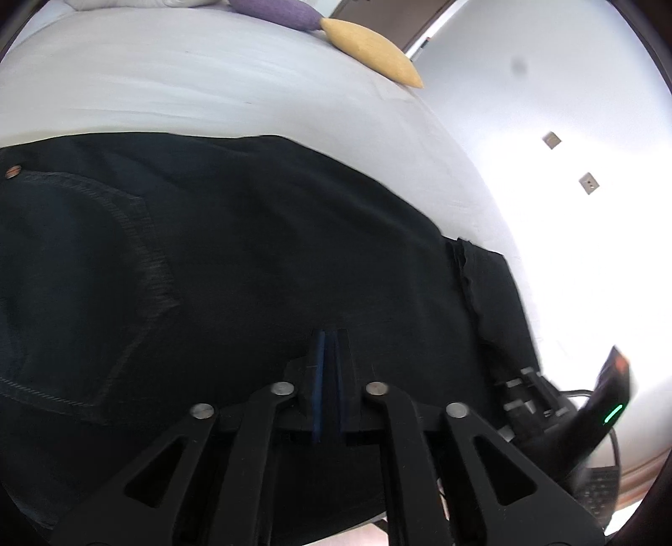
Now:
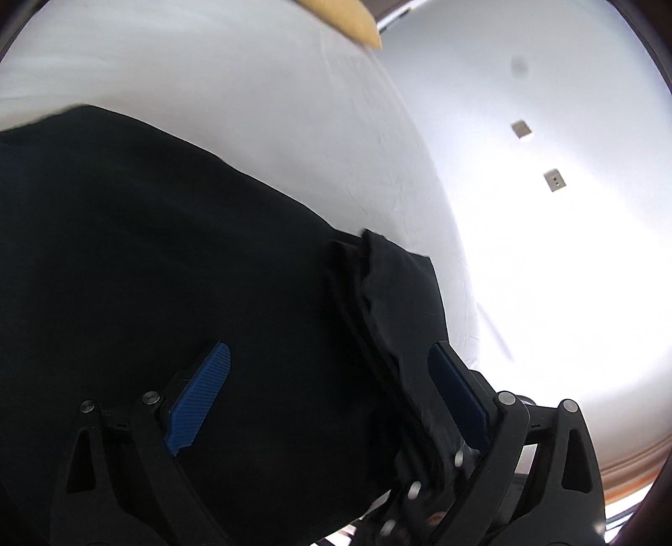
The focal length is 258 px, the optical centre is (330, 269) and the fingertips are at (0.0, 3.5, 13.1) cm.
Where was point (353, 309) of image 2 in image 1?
[460, 284]
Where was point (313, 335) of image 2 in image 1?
[447, 299]
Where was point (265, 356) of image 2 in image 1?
[426, 309]
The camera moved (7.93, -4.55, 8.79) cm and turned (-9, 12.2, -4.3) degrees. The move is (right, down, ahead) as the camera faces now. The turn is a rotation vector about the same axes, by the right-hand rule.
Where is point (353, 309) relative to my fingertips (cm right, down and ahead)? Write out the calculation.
In image 1: (460, 284)
Lens distortion: small
With the camera's turn undone = (460, 284) rotated by (9, -12.2, 4.3) degrees = (397, 251)
Parallax in y = 251 - 309 = -58 px
Pixels from centre = 251 - 269 = -18 px
Depth = (focal length * move down - pixels from centre * move ahead) / parallax = (258 * (-4.55) - (-18) * 8.79) / (-58) = (-1173.9 - (-158.22)) / (-58) = -1015.68 / (-58) = 17.5 cm
Right of the camera = (x - centre x) * depth / focal length = (353 - 330) * 17.5 / 258 = 1.6 cm
Down from the camera = (y - centre y) * depth / focal length = (309 - 269) * 17.5 / 258 = 2.7 cm
From the fingertips = (right, down, depth) - fingertips = (1.6, 2.7, 17.5) - (0.0, 3.5, 13.1) = (1.6, -0.8, 4.4) cm
Is that point where the fingertips would close? no
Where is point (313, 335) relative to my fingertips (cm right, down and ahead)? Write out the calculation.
In image 1: (447, 299)
Lens distortion: too large to triangulate
Estimated depth ~ 16.2 cm
Right of the camera ~ -1.1 cm
Down from the camera ~ 4.3 cm
From the fingertips = (right, down, depth) - fingertips = (-1.1, 4.3, 16.2) - (0.0, 3.5, 13.1) = (-1.1, 0.8, 3.1) cm
Is that point where the fingertips would close? no
